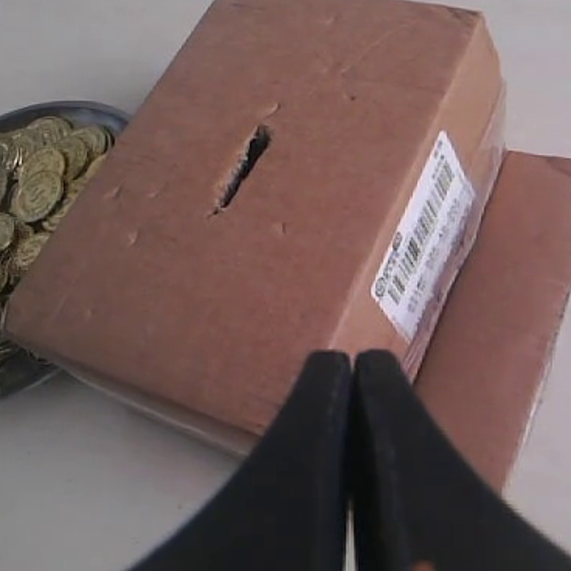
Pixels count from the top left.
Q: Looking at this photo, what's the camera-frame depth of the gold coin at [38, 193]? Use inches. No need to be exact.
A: 18 inches
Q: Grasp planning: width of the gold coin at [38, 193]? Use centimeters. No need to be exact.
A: 3 centimeters
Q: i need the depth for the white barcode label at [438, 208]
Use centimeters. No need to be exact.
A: 31 centimeters
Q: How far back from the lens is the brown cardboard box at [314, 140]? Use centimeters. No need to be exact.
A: 30 centimeters
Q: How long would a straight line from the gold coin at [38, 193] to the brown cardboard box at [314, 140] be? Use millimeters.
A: 236 millimeters
